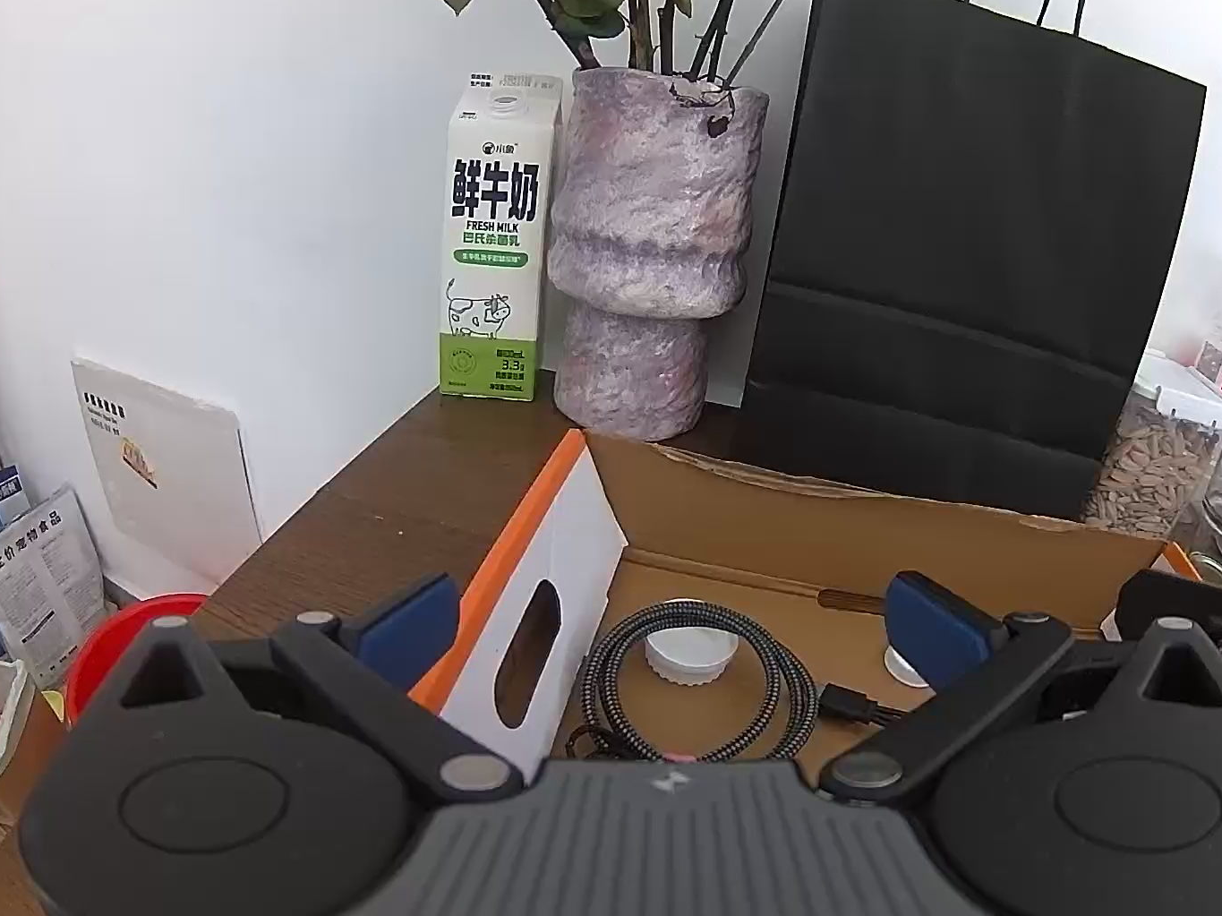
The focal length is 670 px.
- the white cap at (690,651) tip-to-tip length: 3.7 cm
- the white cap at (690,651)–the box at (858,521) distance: 10.1 cm
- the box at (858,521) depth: 30.3 cm
